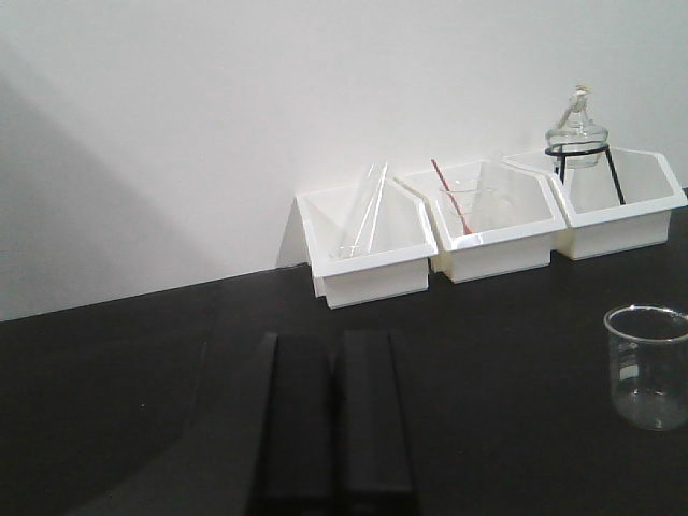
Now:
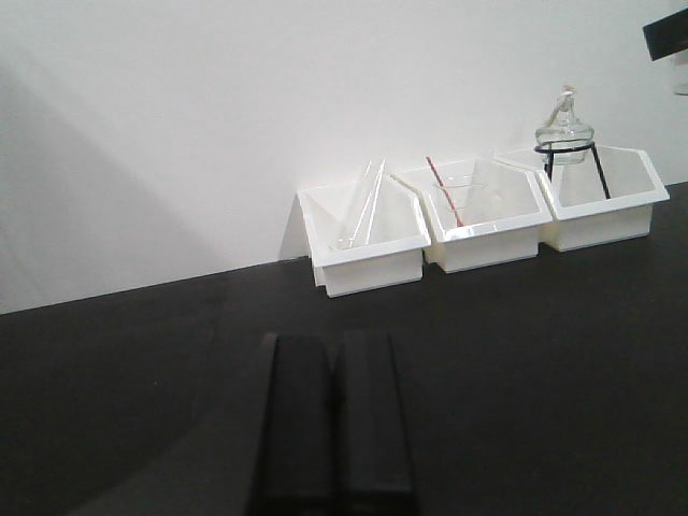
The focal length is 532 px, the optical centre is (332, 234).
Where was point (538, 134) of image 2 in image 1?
[548, 136]
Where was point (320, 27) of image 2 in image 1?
[321, 24]
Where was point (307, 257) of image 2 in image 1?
[307, 264]
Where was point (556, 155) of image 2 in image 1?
[568, 158]
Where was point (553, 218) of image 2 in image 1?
[567, 225]
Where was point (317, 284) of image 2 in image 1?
[317, 294]
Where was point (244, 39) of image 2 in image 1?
[240, 36]
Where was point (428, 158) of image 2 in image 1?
[433, 161]
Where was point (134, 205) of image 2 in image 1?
[125, 210]
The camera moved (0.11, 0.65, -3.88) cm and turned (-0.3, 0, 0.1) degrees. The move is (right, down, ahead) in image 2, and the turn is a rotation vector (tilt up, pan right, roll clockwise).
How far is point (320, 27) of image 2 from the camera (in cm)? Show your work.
Same point in image 1: (321, 24)
Lens distortion: small
Without the rotation = (321, 24) rotated by (0.3, 0, -0.1) degrees = (321, 21)
Shift in y = 21 - 27 = -6 px, too small to triangulate
Depth ≈ 81.4 cm
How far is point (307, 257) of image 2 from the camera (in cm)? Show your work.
Same point in image 1: (307, 264)
Lens distortion: small
Without the rotation = (307, 264) rotated by (0.3, 0, -0.1) degrees = (307, 261)
Shift in y = 261 - 257 = 4 px, too small to triangulate
Depth ≈ 87.9 cm
